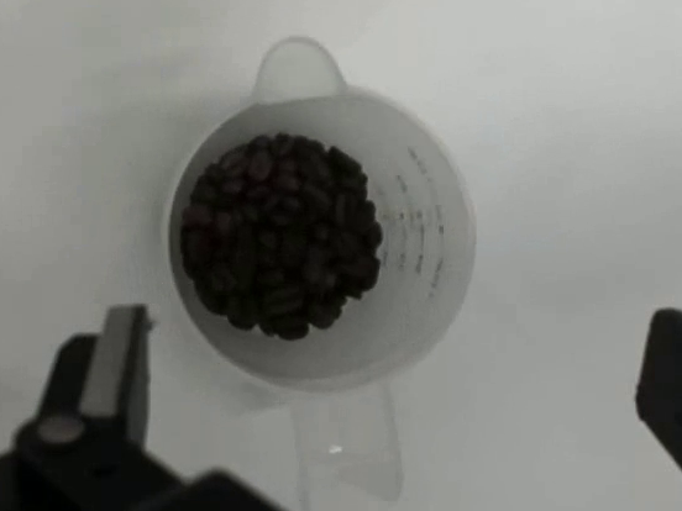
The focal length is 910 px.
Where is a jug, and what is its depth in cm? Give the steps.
Location: (326, 372)
Edges: (213, 345), (466, 192)
Apparent span = sqrt((466 - 213)^2 + (345 - 192)^2) = 296 px
True span ≈ 9.5 cm
Distance from the camera = focal length * true span / apparent span = 910 * 9.5 / 296 = 29.2 cm
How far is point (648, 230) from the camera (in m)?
0.341
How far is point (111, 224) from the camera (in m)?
0.331
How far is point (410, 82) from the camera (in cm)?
33.7
